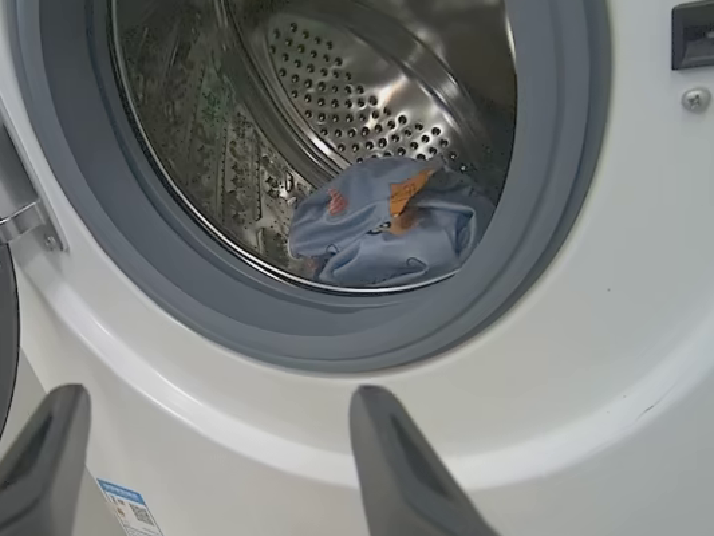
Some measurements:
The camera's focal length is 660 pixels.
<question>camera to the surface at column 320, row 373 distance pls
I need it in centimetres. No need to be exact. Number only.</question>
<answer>39</answer>
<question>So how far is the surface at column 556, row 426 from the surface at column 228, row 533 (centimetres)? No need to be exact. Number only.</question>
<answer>28</answer>
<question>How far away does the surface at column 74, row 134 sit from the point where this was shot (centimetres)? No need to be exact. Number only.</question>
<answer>38</answer>
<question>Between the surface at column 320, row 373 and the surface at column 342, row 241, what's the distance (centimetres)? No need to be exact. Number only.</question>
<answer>11</answer>
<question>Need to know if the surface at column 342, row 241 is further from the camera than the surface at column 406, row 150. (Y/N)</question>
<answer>N.</answer>
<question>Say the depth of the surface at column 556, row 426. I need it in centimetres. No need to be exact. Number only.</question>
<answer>32</answer>
